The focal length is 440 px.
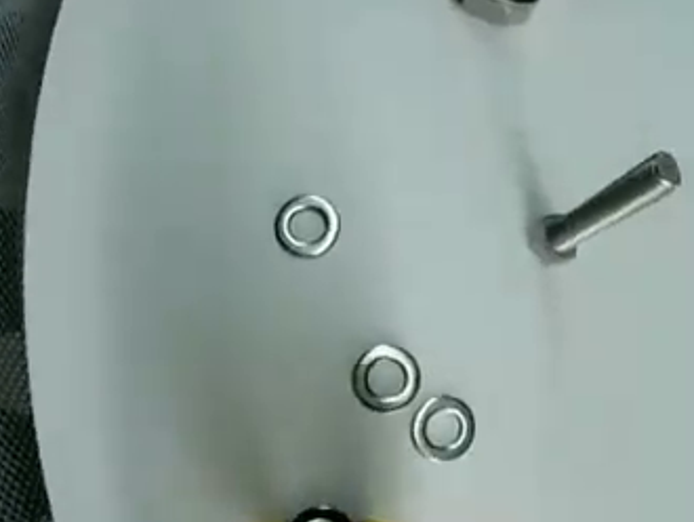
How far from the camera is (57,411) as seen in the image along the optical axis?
11.5 cm

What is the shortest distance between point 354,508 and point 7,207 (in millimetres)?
173

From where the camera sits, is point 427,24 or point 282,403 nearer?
point 282,403

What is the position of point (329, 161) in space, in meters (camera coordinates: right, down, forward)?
(-0.005, -0.032, 0.140)

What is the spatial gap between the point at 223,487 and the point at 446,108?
0.142 meters

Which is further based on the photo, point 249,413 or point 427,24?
point 427,24

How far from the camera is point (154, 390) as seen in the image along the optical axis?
0.119 meters

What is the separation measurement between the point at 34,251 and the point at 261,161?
86mm

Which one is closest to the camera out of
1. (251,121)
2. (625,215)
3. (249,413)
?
(625,215)

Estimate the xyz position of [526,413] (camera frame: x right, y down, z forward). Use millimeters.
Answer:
(57, 45, 124)

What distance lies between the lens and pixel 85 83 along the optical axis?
145mm

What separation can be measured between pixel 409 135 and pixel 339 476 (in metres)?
0.109

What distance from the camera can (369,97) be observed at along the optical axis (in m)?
0.146

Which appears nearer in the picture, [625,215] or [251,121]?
[625,215]

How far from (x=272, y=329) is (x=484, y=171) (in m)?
0.085

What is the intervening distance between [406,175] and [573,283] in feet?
0.213

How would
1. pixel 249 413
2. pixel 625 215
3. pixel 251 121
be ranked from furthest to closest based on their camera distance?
pixel 251 121 → pixel 249 413 → pixel 625 215

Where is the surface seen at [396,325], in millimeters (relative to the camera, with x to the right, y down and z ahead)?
(15, 18, 128)

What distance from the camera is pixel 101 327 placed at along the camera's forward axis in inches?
4.84

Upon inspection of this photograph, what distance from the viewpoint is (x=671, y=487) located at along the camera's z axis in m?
0.120

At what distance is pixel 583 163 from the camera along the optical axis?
14.6 centimetres

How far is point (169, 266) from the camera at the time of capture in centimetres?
12.9

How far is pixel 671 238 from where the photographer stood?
0.143 m
